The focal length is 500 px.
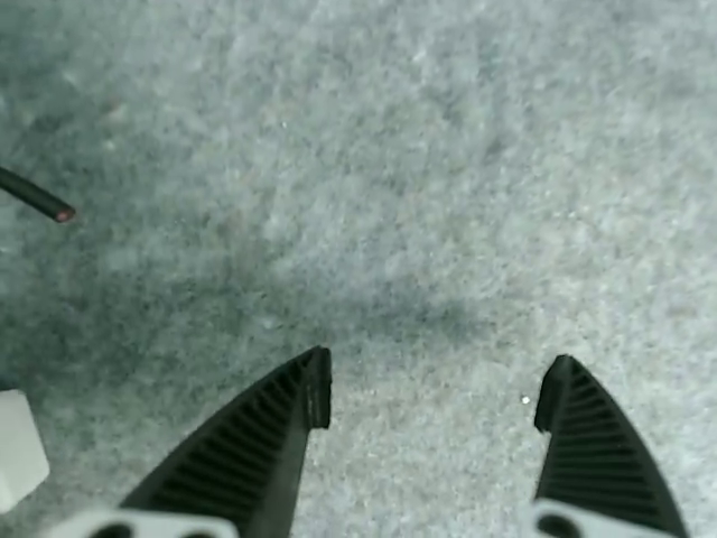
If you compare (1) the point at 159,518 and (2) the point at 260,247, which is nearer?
(1) the point at 159,518

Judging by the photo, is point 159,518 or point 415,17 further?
point 415,17

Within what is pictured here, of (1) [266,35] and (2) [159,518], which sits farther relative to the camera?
(1) [266,35]

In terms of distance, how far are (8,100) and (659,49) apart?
0.178m

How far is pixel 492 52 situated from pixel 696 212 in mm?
72

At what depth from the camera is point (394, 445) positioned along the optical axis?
14.8cm

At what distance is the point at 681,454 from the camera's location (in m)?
0.148

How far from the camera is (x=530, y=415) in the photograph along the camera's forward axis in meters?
0.147

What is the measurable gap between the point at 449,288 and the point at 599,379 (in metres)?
0.051

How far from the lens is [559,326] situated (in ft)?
0.472

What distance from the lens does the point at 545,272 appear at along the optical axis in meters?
0.142

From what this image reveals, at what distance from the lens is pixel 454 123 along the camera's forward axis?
139 millimetres

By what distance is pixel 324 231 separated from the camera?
14.1 centimetres

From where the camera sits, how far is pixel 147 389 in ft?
0.481

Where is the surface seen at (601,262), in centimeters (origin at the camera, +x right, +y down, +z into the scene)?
(6.4, -0.2, 14.2)

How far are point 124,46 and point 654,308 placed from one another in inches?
6.44

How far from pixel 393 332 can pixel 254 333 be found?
40 millimetres

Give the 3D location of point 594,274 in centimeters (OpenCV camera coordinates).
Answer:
(6.2, 0.1, 14.2)

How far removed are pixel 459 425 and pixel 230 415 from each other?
75 millimetres

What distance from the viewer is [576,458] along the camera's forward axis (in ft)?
0.290

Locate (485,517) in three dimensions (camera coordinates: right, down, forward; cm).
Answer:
(3.3, 7.3, 15.0)
